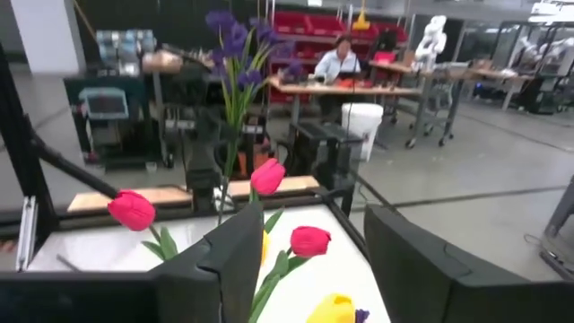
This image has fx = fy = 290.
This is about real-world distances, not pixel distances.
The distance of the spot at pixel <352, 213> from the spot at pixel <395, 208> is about 40 cm.
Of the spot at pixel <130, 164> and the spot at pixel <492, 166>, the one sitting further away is the spot at pixel <492, 166>.
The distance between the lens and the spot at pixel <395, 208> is 246 cm.
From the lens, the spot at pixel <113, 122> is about 254 cm away.
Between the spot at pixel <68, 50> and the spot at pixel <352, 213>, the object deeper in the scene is the spot at pixel <68, 50>.
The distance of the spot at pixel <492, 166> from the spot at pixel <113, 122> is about 408 cm.
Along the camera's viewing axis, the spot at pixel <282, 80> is 336 cm out.
